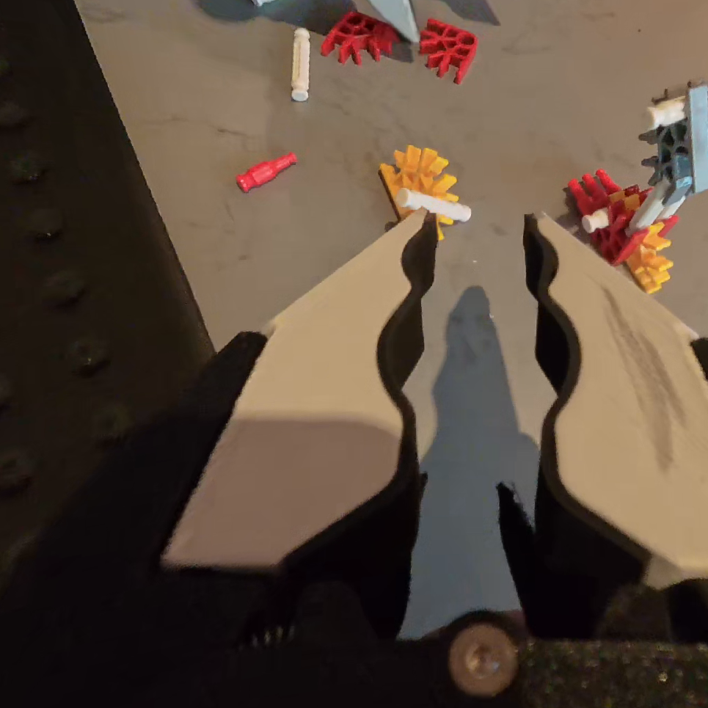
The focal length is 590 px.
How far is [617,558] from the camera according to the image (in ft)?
0.22

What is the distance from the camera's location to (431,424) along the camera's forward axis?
0.605 feet

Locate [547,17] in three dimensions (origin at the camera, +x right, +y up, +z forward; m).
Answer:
(0.086, 0.151, 0.235)

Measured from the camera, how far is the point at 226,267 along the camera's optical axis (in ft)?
0.68

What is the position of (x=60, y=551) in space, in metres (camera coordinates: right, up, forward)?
(-0.029, -0.020, 0.075)

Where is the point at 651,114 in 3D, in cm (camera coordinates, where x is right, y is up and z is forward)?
(7.6, 6.2, 13.2)

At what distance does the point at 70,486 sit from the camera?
0.17 m

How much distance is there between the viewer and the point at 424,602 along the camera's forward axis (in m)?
0.17

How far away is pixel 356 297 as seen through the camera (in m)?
0.11

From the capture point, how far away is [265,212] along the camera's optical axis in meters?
0.21

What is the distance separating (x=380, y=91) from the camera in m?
0.23

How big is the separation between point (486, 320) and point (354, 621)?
14.3cm

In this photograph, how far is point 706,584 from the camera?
58 mm
